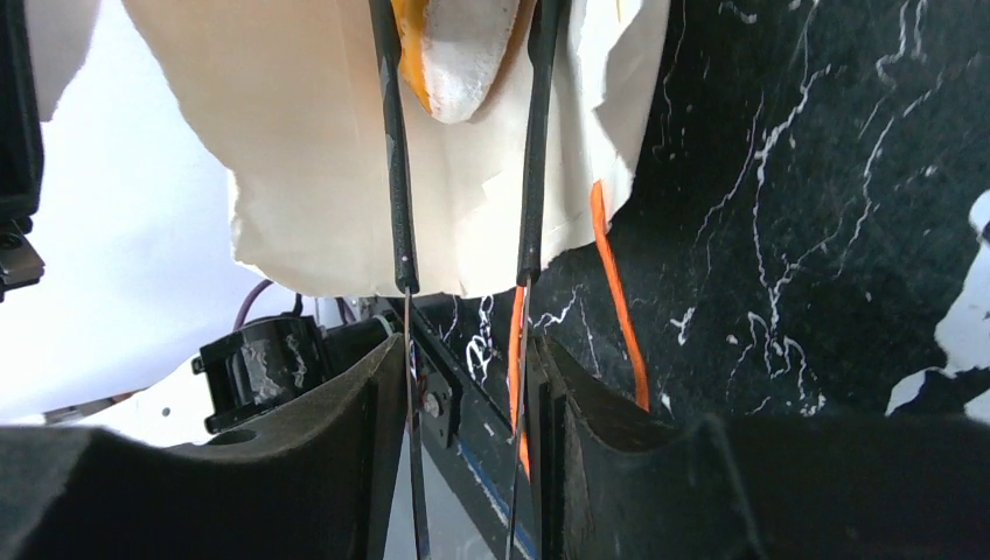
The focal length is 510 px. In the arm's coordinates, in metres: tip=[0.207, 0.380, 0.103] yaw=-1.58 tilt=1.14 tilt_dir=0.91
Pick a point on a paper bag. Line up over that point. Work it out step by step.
Paper bag: at (270, 67)
Where the gripper would land: (663, 297)
Gap right in the image ≈ -0.082 m
Gap up in the image ≈ 0.081 m
Image right, in the arm's axes = (cos(yaw), sin(yaw)) = (cos(-1.58), sin(-1.58)) = (-0.009, -1.000)
Image up, in the arm's axes = (-sin(yaw), cos(yaw)) = (1.000, -0.009)
Move = gap right · image right + gap up · image up = -0.082 · (-0.009, -1.000) + 0.081 · (1.000, -0.009) = (0.082, 0.081) m
New position = tip + move = (0.207, 0.380) + (0.082, 0.081) = (0.289, 0.461) m
Distance to move = √(0.082² + 0.081²) = 0.115 m
Already lined up (within 0.02 m)? 0.115 ≥ 0.02, so no
